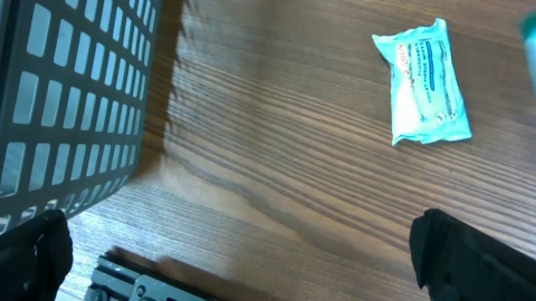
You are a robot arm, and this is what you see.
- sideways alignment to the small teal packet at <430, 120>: Right: 181 mm
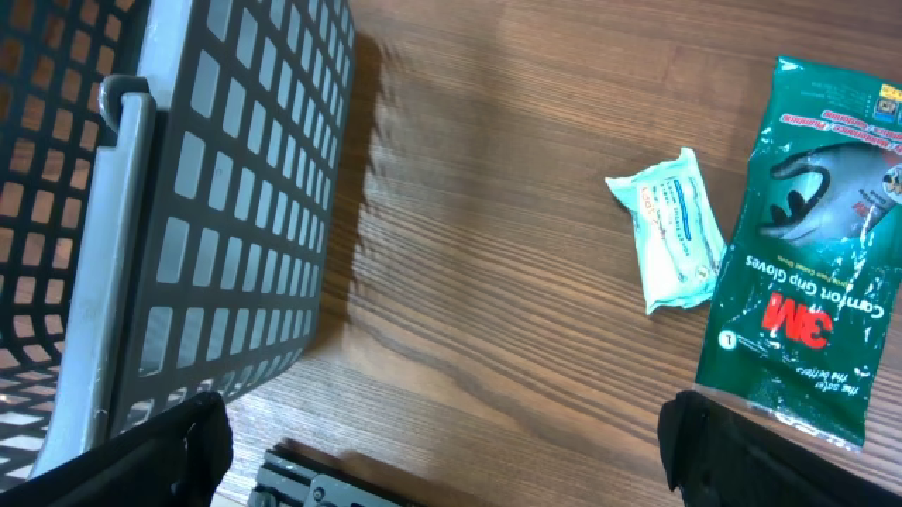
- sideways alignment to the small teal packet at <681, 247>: Right: 180 mm
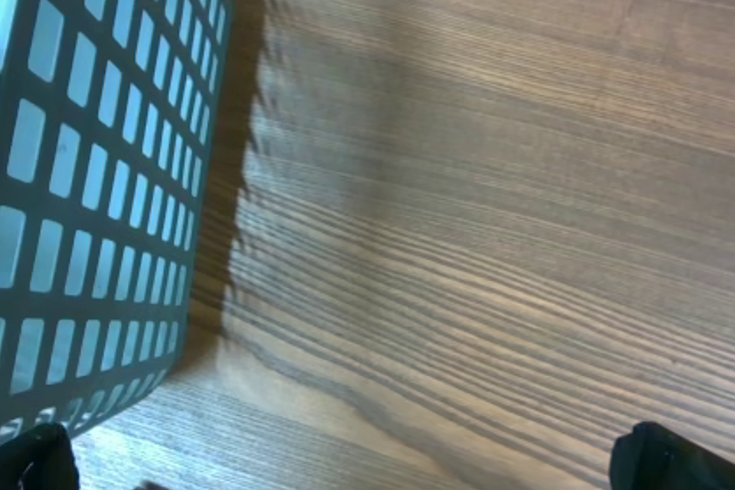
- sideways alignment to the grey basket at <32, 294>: Left: 114 mm
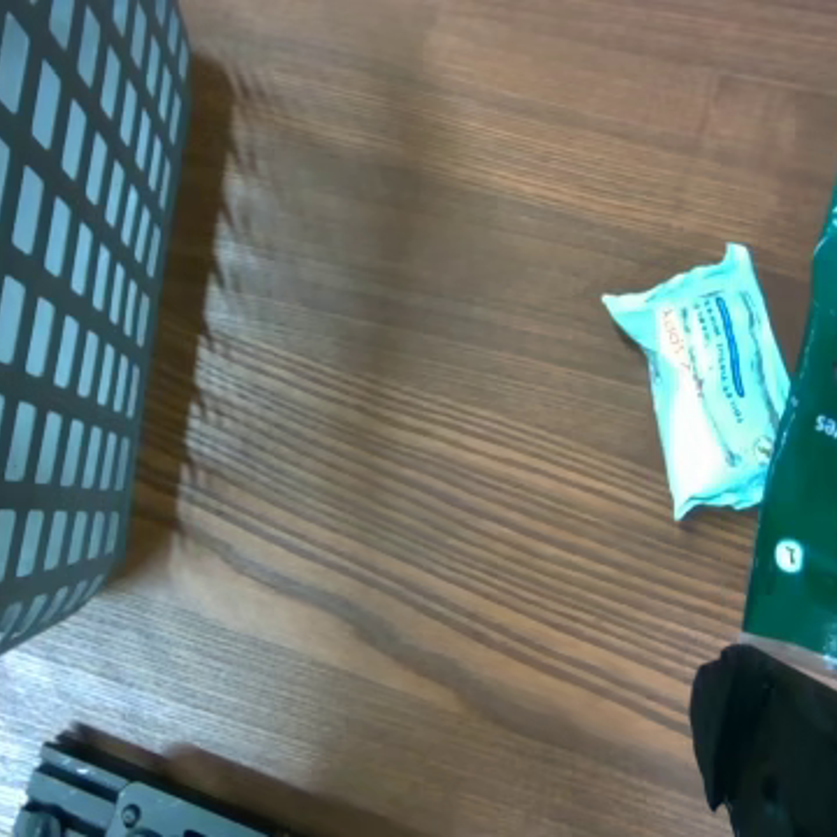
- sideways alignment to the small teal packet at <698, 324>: Right: 168 mm
